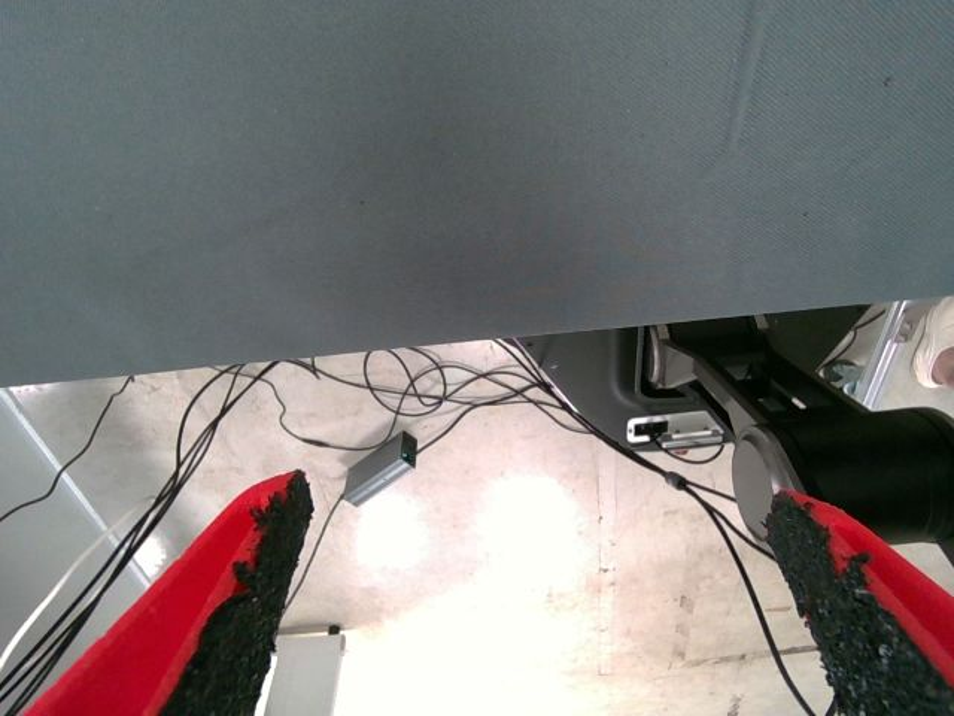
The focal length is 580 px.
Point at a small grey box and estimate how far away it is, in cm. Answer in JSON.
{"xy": [395, 458], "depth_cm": 139.2}
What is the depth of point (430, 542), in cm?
174.8
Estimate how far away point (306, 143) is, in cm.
18.5
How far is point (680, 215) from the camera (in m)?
0.206
